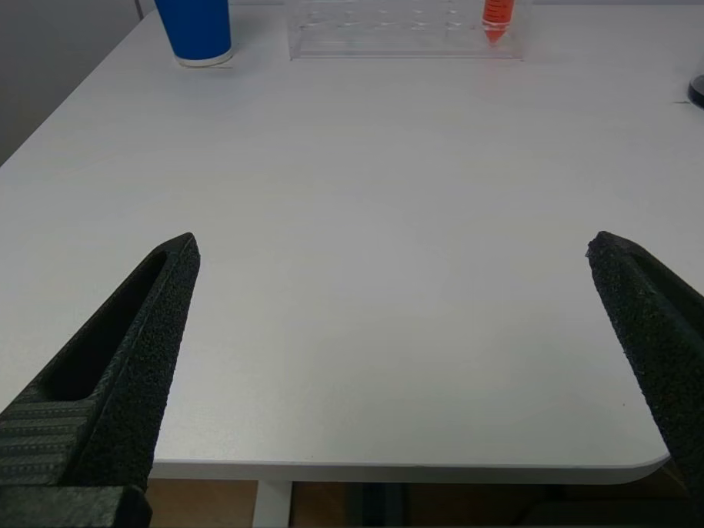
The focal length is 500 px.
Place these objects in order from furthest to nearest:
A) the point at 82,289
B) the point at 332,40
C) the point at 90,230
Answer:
1. the point at 332,40
2. the point at 90,230
3. the point at 82,289

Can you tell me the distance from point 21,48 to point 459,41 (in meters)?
0.628

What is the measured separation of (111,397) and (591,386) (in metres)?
0.222

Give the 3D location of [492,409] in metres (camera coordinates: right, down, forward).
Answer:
(0.065, 0.067, 0.228)

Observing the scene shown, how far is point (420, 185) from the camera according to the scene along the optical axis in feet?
1.164

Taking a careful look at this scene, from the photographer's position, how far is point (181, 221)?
330mm

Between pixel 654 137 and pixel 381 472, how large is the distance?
355 mm

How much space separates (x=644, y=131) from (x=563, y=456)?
1.033 ft

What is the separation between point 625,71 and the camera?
494 millimetres

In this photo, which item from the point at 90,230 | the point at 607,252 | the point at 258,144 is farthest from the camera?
the point at 258,144

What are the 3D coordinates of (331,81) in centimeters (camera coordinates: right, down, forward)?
(-1.9, -17.8, 48.4)

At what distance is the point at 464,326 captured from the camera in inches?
10.34

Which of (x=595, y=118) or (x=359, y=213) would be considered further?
(x=595, y=118)

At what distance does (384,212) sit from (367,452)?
165mm

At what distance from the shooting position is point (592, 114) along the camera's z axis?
428 mm

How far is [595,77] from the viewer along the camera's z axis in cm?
48.3

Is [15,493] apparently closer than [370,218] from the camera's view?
Yes

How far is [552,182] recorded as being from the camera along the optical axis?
0.354 m

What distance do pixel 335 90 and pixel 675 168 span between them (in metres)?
0.294

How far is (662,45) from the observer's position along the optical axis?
0.540 m

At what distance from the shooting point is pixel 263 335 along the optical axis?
261 mm

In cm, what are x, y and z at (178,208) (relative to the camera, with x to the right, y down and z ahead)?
(-11.8, -3.8, 34.0)

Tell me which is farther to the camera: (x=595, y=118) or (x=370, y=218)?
(x=595, y=118)
